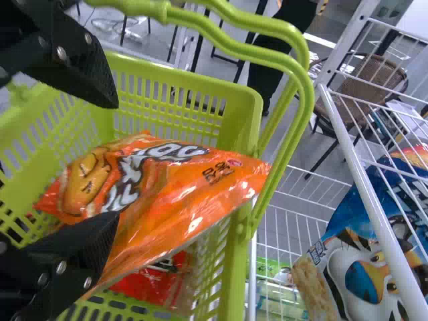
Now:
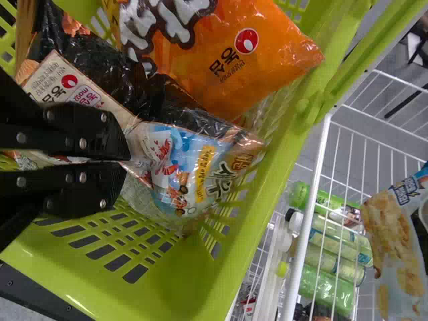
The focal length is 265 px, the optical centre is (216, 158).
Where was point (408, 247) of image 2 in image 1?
[326, 299]
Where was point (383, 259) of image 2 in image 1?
[313, 312]
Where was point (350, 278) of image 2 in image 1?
out of view
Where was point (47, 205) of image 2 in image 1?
on the gripper
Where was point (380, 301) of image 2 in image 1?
out of view
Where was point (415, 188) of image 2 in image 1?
[322, 249]
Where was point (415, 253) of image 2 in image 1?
[331, 302]
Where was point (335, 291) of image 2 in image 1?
out of view
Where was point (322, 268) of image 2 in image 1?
out of view
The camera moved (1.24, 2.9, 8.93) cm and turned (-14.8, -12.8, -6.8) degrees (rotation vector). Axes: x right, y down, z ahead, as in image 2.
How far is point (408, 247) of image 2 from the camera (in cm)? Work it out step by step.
Same point in image 1: (326, 299)
Lens distortion: small
Without the rotation = (326, 299) rotated by (14.8, 12.8, 6.8) degrees = (372, 246)
Shift in x = 372 − 408 = -36 px
Pixels from centre = 372 − 216 = 156 px
Depth = (focal length × move right − pixels from centre × move ahead) ÷ shift = (265 × 1.24 − 156 × 8.93) ÷ (-36) = (328.6 − 1393.08) ÷ (-36) = -1064.48 ÷ (-36) = 29.6 cm
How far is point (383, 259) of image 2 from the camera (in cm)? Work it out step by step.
Same point in image 1: (313, 312)
Lens distortion: small
Without the rotation = (313, 312) rotated by (14.8, 12.8, 6.8) degrees = (355, 254)
Shift in x = 355 − 383 = -28 px
Pixels from centre = 355 − 216 = 139 px
Depth = (focal length × move right − pixels from centre × move ahead) ÷ shift = (265 × 1.24 − 139 × 8.93) ÷ (-28) = (328.6 − 1241.27) ÷ (-28) = -912.67 ÷ (-28) = 32.6 cm
